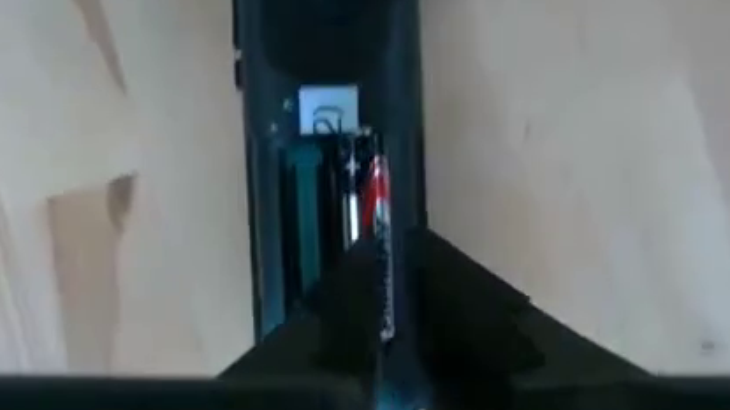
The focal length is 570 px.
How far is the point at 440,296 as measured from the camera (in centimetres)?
8.6

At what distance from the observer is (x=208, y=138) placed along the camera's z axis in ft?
0.468

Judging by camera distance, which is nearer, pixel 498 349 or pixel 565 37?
pixel 498 349

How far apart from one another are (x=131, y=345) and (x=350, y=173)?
80 millimetres

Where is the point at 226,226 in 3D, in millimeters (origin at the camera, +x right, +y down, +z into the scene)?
(-35, 5, 145)

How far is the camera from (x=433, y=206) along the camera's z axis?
5.53 inches

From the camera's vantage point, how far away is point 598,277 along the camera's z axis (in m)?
0.139

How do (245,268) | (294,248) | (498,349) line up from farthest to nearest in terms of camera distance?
(245,268) > (294,248) > (498,349)

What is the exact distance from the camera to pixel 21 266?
15.1 cm

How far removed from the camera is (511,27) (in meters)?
0.134

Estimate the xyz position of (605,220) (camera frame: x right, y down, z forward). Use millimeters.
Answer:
(57, 3, 137)

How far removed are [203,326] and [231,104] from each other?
57 millimetres

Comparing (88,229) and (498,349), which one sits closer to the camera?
(498,349)

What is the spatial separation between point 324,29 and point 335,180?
31 millimetres

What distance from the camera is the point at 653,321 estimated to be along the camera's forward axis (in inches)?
5.48

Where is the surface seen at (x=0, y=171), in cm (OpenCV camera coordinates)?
(-9.7, -0.9, 14.8)

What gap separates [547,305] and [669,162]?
0.143 feet

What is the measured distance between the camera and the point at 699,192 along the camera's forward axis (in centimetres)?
13.5

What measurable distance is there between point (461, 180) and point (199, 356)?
8.1 cm

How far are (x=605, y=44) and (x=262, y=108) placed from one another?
81mm

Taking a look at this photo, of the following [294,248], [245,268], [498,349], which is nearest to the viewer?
[498,349]

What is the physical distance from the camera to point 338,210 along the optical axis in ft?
0.385

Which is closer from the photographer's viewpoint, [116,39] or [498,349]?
[498,349]
